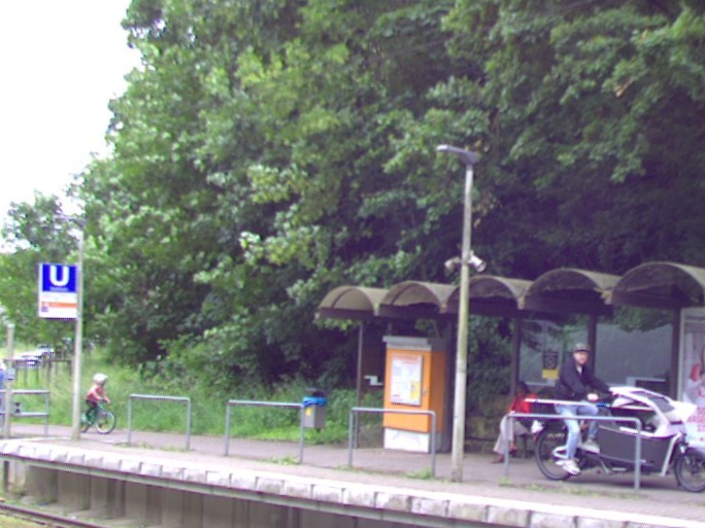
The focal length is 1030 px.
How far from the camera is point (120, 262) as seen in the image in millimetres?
29692

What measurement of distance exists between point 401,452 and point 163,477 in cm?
418

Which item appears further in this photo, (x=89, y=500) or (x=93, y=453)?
(x=93, y=453)

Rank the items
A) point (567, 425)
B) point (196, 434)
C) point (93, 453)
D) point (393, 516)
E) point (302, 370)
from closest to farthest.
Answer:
1. point (393, 516)
2. point (567, 425)
3. point (93, 453)
4. point (196, 434)
5. point (302, 370)

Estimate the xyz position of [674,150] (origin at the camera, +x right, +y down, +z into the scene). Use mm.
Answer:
(4997, -1717, 15582)

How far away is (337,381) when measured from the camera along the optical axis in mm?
23640

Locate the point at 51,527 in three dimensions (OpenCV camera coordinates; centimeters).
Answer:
(-496, 430, 1769)

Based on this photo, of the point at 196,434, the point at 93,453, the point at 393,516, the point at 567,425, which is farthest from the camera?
the point at 196,434

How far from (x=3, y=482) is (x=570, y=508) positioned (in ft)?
43.1

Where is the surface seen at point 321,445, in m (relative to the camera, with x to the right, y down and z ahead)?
(-0.55, 3.30, 19.30)

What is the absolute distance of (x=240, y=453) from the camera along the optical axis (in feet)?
65.5

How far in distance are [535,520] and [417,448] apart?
716 cm

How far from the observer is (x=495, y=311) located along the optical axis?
52.4 feet

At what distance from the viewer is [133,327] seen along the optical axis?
28.4 m

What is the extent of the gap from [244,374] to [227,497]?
9930mm

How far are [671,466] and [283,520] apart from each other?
5.66m

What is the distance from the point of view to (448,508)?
450 inches

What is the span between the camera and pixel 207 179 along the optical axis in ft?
76.5

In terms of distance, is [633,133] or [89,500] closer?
[633,133]

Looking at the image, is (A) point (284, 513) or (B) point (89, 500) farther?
(B) point (89, 500)

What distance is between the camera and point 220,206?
26345mm

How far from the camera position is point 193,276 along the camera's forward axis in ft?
82.0

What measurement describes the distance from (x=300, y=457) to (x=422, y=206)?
5026 millimetres
